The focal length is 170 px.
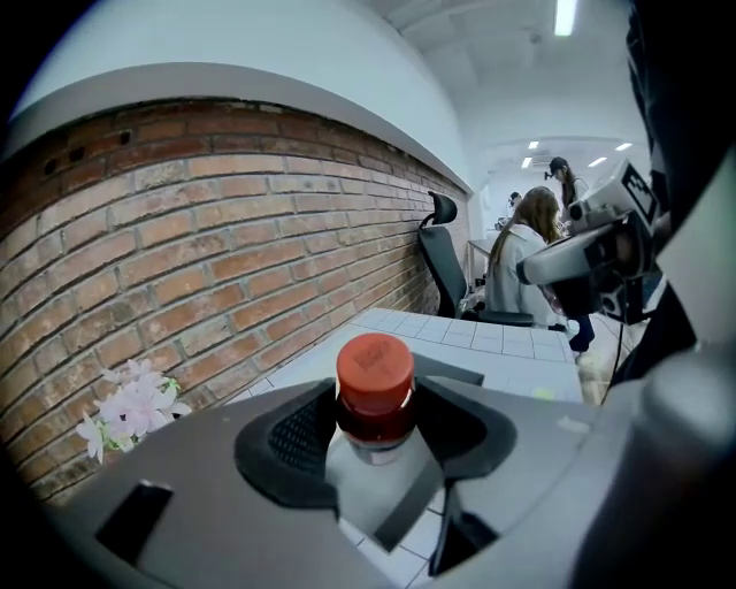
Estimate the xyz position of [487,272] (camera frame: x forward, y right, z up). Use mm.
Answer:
(826, 627, 118)

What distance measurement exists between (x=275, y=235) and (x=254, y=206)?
86 mm

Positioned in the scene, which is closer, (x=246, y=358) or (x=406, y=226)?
(x=246, y=358)

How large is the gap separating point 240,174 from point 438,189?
1400 millimetres

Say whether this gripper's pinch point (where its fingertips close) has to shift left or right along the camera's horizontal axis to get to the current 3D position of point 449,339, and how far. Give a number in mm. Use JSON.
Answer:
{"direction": "right", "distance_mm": 184}

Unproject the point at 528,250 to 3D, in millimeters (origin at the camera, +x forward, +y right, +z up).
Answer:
(553, 646, 179)

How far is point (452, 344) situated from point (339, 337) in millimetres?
314

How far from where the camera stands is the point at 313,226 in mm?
466

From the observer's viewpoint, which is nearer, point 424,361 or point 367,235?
point 424,361

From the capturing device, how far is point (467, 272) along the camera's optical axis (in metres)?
2.23

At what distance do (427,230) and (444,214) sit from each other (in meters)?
0.12

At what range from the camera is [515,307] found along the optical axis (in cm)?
65.8

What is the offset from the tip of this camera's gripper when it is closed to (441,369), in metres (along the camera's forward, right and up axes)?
(0.140, 0.103, -0.067)

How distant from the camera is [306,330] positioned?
47.2 cm

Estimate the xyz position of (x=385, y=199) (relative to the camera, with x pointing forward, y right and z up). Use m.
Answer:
(0.715, 0.069, 0.422)

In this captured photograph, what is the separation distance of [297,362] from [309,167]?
0.56m

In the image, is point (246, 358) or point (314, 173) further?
point (314, 173)

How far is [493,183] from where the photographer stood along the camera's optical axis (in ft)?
11.24

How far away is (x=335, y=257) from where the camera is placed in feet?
1.75

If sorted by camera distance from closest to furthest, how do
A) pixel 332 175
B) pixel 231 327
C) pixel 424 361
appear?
1. pixel 424 361
2. pixel 231 327
3. pixel 332 175

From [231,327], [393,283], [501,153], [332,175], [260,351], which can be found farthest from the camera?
[501,153]

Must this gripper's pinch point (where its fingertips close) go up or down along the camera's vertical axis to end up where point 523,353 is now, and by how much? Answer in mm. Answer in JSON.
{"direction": "down", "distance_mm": 72}

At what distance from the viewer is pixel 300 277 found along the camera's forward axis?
0.45 meters

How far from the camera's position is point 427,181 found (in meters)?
1.06

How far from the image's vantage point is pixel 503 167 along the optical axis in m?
3.08

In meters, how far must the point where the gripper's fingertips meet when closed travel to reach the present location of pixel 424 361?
0.19

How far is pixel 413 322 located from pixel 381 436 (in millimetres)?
437
